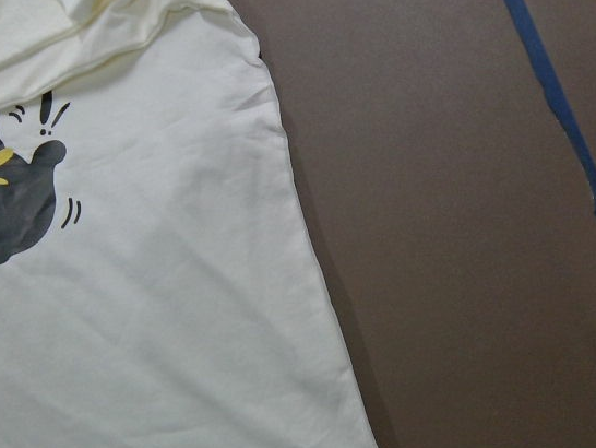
(1) Tell me which of point (406, 292) and point (42, 330) sits nearer to the lens.
Solution: point (406, 292)
(2) I'd like the distance from the camera to point (540, 58). Report lengths in inches. Just the number.
Solution: 11.2
(3) At what distance from the camera does point (382, 441) appear, in inches? Just the number.
Solution: 10.8
